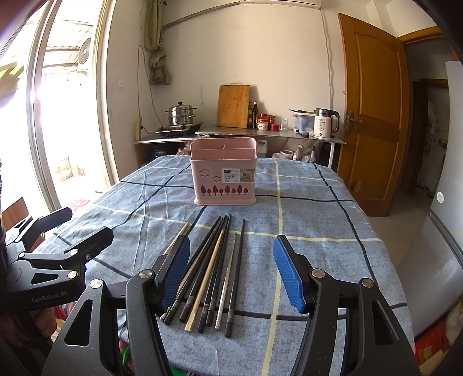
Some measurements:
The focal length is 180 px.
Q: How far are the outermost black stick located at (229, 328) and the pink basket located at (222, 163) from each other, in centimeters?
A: ~30.3 cm
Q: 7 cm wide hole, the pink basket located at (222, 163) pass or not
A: no
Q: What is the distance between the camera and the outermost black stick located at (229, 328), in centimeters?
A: ~16.2 cm
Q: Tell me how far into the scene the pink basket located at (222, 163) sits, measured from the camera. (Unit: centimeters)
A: ~37.3 cm
